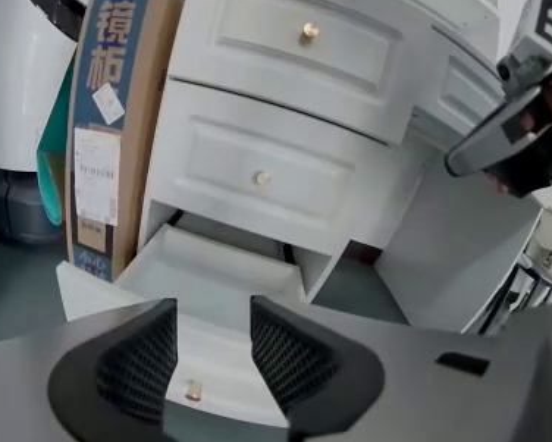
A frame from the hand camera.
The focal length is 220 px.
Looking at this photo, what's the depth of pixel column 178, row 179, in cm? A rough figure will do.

35

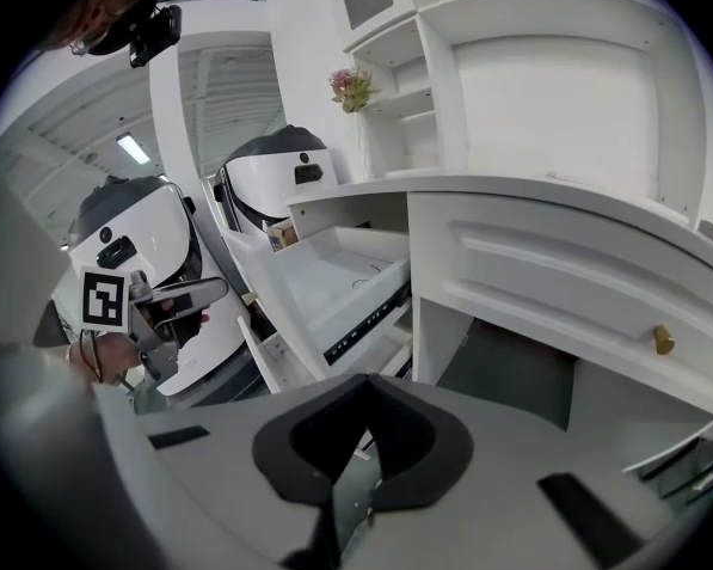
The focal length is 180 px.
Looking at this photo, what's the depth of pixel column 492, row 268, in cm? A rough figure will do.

16

